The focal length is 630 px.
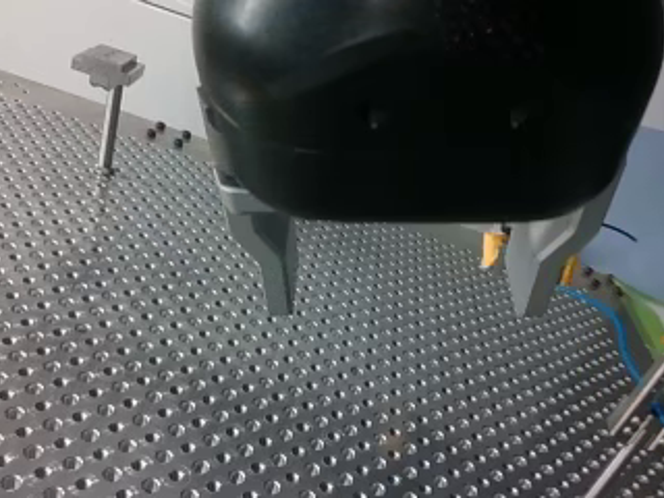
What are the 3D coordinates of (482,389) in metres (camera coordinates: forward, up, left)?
(0.479, -0.108, -0.116)

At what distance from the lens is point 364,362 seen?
0.46 meters

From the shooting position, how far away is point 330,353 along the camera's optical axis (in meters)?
0.46

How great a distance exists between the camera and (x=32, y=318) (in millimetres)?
401

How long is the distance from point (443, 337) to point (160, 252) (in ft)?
0.79

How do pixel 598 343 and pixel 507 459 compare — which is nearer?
pixel 507 459

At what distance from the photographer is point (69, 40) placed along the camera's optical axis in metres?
1.14

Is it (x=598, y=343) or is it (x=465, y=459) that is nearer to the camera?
(x=465, y=459)

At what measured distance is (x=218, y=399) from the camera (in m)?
0.39

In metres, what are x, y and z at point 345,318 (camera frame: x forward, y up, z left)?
(0.506, -0.056, -0.011)

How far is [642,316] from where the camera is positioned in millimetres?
693

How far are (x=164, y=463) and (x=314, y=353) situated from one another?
146 millimetres

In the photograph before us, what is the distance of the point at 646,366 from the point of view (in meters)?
0.59

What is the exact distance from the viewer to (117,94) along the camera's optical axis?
1.840 feet

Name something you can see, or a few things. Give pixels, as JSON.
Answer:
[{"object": "blue cable", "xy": [623, 347]}]

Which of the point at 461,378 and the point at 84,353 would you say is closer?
the point at 84,353

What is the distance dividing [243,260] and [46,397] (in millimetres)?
214

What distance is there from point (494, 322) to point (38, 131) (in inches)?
18.56
